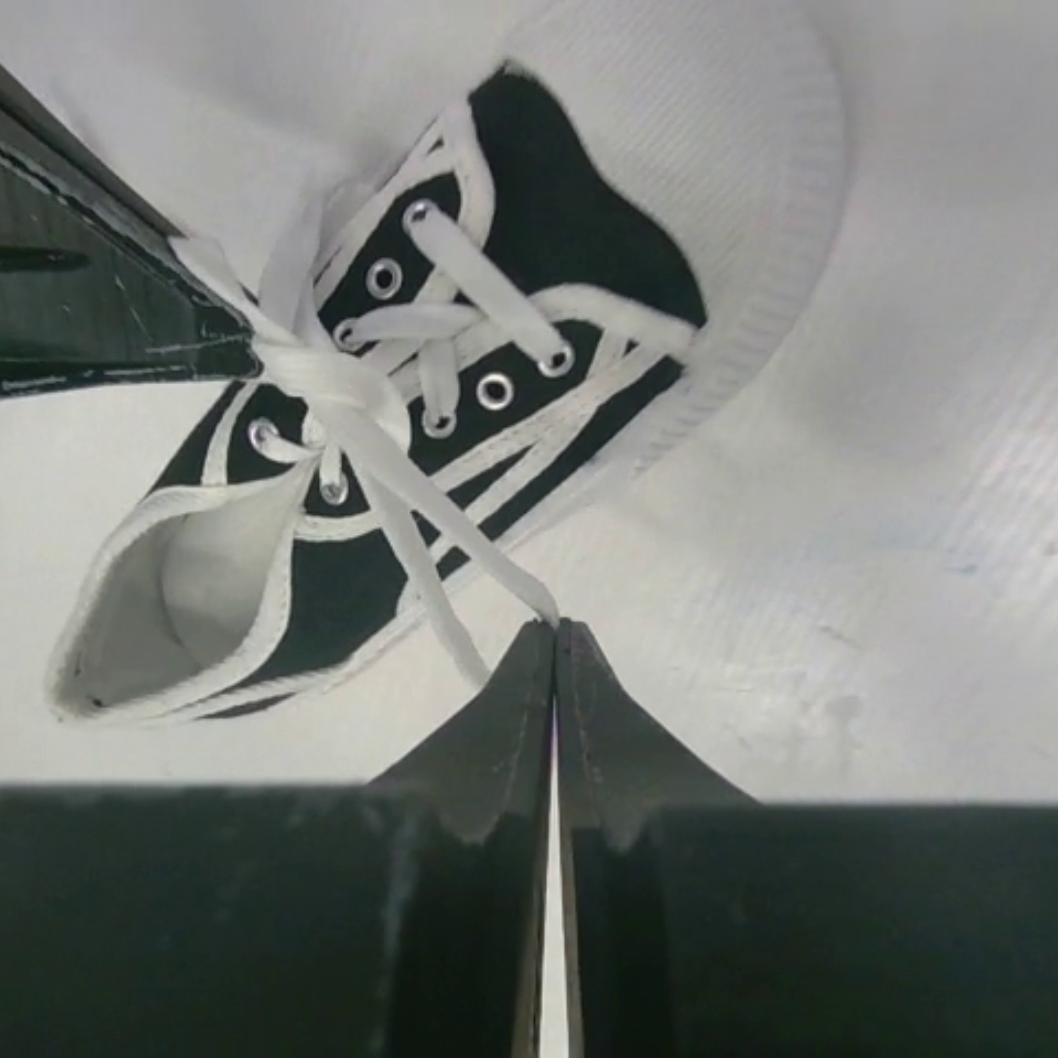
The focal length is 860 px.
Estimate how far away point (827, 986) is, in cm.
2.9
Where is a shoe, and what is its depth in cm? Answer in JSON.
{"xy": [494, 340], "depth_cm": 19.2}
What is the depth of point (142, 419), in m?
0.303
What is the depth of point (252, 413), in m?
0.194
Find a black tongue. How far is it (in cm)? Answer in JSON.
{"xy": [563, 230], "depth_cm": 18.9}
